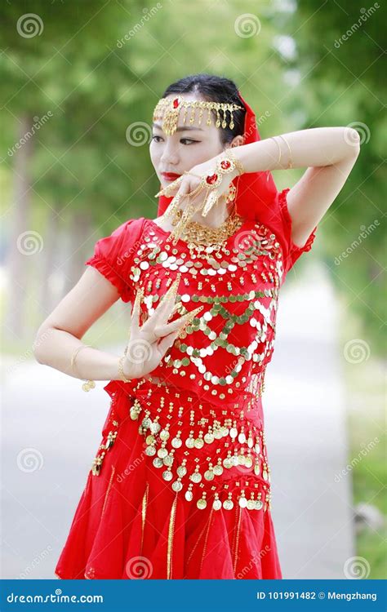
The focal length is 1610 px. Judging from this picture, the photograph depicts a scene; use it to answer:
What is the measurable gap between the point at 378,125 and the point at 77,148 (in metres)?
8.17

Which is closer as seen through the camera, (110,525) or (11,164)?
(110,525)

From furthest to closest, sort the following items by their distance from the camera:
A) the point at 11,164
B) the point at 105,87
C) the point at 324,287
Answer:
1. the point at 324,287
2. the point at 11,164
3. the point at 105,87

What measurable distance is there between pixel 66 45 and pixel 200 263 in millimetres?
6406

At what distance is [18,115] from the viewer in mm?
16608

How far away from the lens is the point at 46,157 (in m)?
17.1

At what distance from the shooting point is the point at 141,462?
3.17m

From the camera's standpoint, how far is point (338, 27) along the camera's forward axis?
781 centimetres

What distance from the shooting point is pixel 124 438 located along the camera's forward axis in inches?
127

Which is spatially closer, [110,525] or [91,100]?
[110,525]

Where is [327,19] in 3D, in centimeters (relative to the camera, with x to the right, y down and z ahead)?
(66, -141, 792)

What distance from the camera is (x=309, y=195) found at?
3377 millimetres

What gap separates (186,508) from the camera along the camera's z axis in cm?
309

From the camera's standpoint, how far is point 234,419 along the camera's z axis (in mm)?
3180

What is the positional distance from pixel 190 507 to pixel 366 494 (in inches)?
215

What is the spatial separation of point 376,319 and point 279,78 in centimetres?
247

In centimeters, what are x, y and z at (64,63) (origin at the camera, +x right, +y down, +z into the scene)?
(-112, -210, 1389)

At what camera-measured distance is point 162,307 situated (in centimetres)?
293

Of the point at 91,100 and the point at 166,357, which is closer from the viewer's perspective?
the point at 166,357

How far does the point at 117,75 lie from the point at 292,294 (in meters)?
20.4

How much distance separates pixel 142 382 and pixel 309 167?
590 millimetres

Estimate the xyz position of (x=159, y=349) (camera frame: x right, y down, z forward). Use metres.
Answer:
(-0.06, 0.08, 2.93)

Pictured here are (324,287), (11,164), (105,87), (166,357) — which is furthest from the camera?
(324,287)
